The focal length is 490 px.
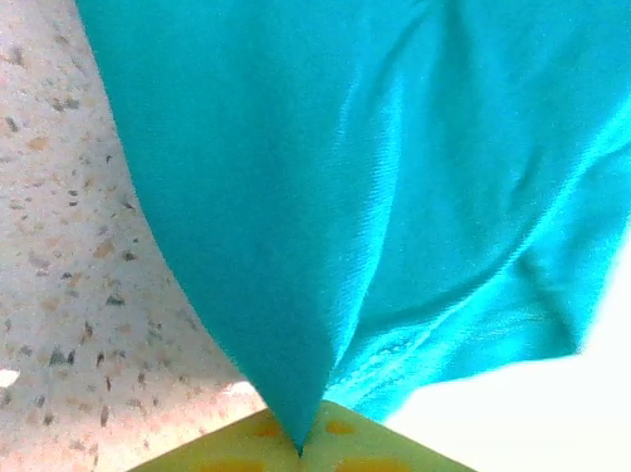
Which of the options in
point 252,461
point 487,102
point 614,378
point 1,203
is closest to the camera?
point 252,461

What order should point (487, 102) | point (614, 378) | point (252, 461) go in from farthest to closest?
point (614, 378)
point (487, 102)
point (252, 461)

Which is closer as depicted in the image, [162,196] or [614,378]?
[162,196]

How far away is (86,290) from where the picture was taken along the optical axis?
0.352ft

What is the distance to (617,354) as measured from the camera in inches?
6.15

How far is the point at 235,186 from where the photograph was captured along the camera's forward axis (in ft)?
0.368

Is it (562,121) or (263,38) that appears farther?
(562,121)

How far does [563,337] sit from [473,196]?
5.5cm

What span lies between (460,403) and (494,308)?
29 mm

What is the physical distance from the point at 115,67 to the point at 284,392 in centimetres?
7.6

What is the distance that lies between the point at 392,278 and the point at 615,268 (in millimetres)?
75

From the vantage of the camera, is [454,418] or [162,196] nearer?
[162,196]

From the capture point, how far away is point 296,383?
0.100 m

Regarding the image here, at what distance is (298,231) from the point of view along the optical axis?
0.114 m

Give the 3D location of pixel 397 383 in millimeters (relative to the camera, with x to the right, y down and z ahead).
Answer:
(22, 41, 134)

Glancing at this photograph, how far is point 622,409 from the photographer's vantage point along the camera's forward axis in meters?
0.160

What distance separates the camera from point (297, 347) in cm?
11.0

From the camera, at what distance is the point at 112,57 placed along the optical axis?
0.102 meters

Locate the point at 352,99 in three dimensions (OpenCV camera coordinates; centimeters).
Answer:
(0.9, -3.2, 11.7)

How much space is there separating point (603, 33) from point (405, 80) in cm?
6.2

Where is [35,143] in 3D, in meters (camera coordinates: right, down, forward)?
(-0.059, -0.020, 0.101)

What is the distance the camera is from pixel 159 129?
0.106 metres

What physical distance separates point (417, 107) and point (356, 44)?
23 millimetres
